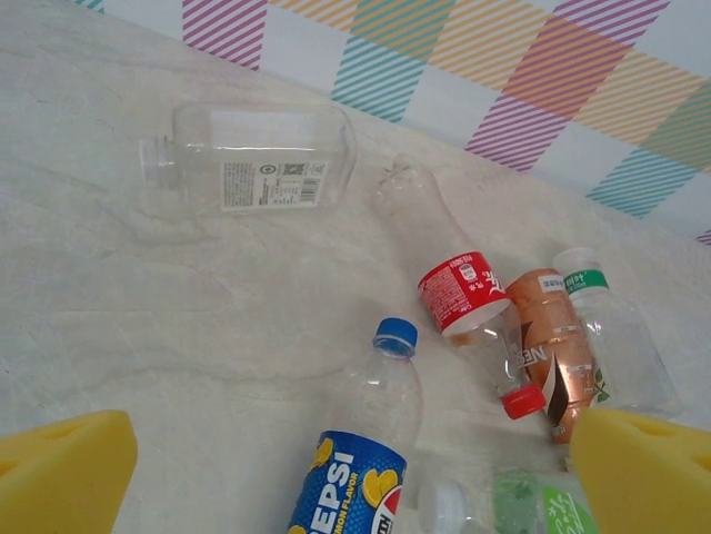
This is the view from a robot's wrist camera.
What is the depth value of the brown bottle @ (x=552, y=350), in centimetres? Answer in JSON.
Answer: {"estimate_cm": 33.8}
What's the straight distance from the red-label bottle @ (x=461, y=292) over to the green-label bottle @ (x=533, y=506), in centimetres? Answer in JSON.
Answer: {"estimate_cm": 14.8}
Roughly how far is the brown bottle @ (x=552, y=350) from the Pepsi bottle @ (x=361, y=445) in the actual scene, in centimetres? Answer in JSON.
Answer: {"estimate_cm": 17.9}
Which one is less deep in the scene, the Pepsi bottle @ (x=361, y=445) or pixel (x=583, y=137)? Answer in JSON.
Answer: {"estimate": "Pepsi bottle @ (x=361, y=445)"}
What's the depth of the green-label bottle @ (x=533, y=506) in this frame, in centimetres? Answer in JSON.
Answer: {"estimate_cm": 26.0}
